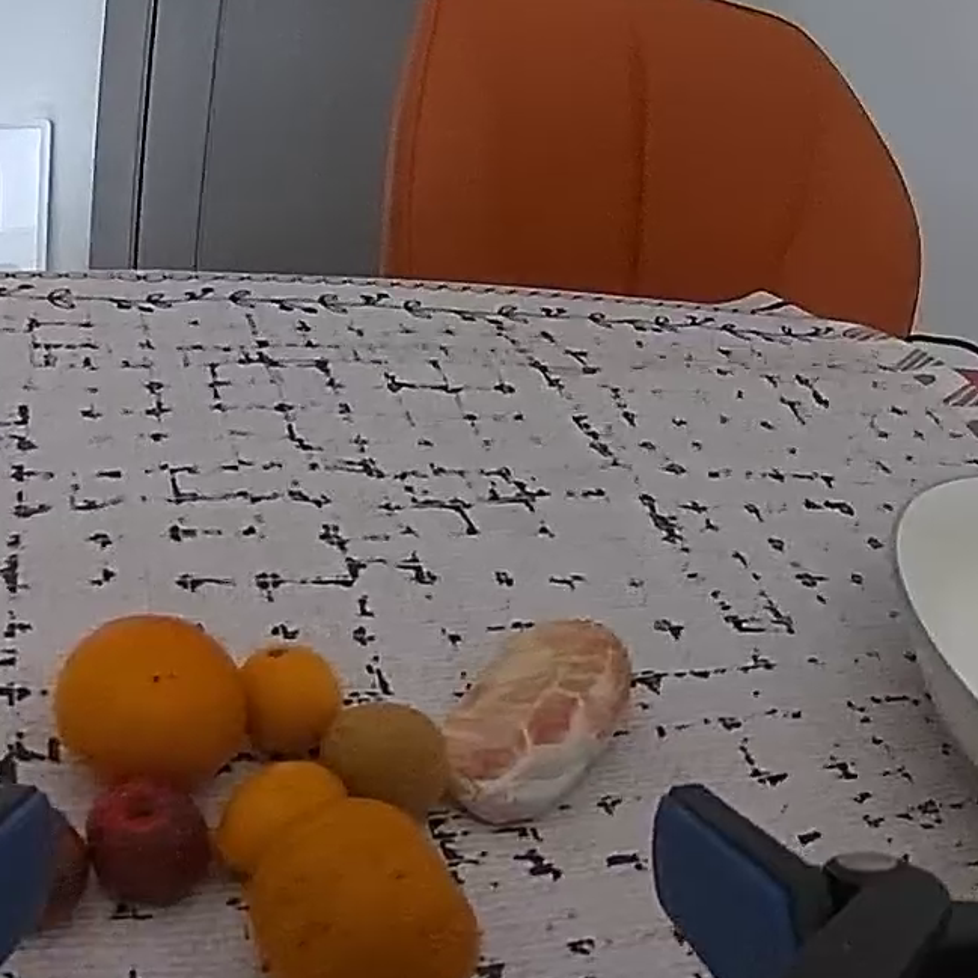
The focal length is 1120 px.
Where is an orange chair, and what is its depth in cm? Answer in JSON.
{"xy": [644, 134], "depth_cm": 80.1}
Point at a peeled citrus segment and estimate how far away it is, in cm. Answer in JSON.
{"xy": [541, 722], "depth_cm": 24.2}
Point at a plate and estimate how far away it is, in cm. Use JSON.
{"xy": [975, 617], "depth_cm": 31.3}
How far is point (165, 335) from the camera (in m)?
0.432
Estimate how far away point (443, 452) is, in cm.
37.7
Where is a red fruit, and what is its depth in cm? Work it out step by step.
Location: (146, 838)
Endpoints: (89, 854), (208, 834)
Span in the image = sqrt((208 - 89)^2 + (854 - 834)^2) = 121 px
Physical span ≈ 2.3 cm
Depth = focal length * physical span / span in the image = 1120 * 2.3 / 121 = 21.3 cm
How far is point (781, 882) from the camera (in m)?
0.103
